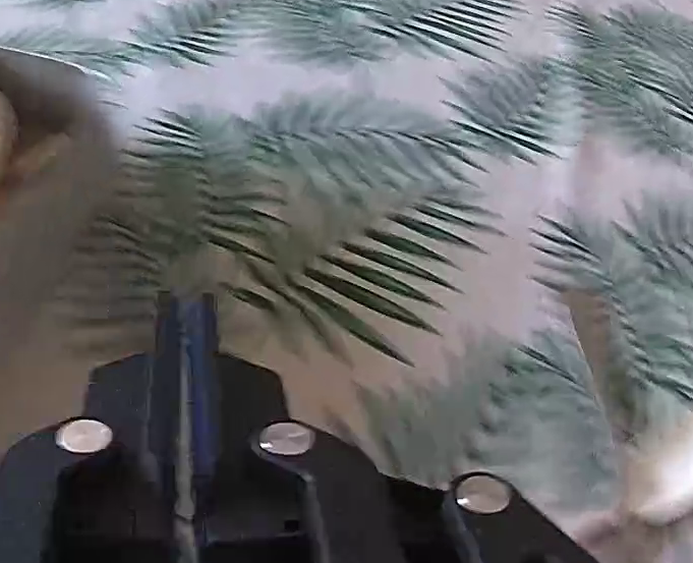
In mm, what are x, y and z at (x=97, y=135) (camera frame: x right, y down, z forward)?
(-102, -59, 239)

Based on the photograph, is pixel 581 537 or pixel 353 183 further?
pixel 353 183

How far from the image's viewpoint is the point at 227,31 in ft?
1.184

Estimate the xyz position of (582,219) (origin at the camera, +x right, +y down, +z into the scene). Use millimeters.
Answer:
(117, -25, 292)

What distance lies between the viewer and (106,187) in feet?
0.867

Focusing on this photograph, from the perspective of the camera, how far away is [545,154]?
315 millimetres

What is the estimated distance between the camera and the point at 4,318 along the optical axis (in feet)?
0.715

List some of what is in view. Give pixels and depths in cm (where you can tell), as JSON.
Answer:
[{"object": "white spoon", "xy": [686, 465]}, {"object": "tray", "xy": [45, 206], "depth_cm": 22.0}]

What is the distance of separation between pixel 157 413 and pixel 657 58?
419mm

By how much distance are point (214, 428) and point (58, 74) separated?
23.3 centimetres

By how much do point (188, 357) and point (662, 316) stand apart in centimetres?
23.5

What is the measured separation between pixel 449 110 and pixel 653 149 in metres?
0.125

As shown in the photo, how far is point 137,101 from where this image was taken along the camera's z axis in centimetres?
31.7

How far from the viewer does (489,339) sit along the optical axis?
25.1 cm

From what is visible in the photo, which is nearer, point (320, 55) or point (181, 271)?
point (181, 271)

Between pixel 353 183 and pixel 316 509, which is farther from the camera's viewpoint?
pixel 353 183

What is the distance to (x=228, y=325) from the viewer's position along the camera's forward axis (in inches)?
9.65

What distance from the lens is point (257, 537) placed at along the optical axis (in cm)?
7.3
